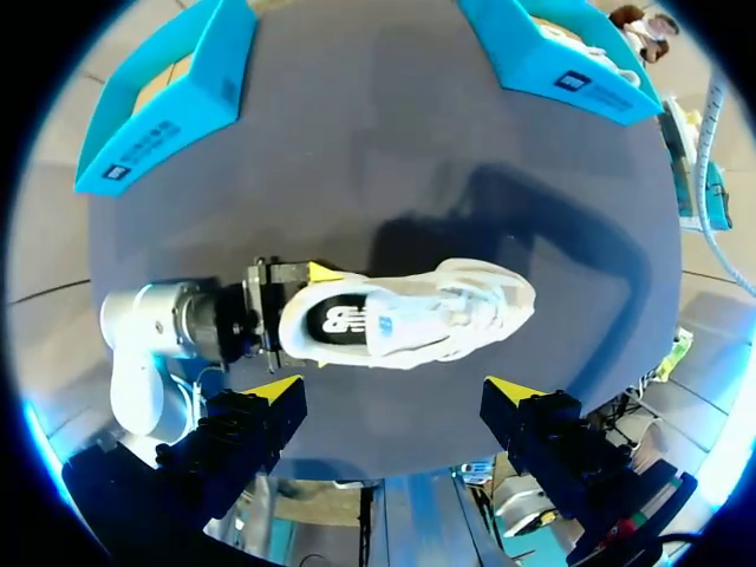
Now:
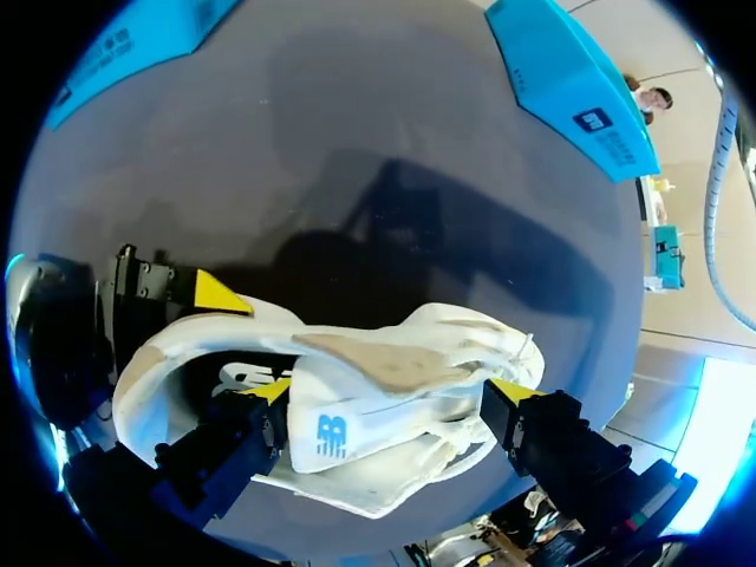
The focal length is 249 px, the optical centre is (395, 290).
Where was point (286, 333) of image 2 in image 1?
[358, 283]
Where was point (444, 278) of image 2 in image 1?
[458, 240]
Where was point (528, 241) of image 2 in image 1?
[526, 201]
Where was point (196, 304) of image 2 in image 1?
[312, 279]
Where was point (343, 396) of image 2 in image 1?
[390, 307]
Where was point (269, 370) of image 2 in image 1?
[355, 308]
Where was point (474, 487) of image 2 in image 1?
hidden
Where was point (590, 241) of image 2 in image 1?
[597, 188]
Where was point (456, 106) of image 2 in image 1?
[447, 111]
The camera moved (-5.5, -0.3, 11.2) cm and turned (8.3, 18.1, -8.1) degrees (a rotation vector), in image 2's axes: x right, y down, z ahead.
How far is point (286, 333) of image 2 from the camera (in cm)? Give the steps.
Same point in image 1: (358, 283)
Lens distortion: too large to triangulate
Estimated depth ~ 8.7 cm
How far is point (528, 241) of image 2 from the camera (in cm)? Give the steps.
Same point in image 1: (526, 201)
Lens distortion: too large to triangulate
Estimated depth ~ 24.4 cm
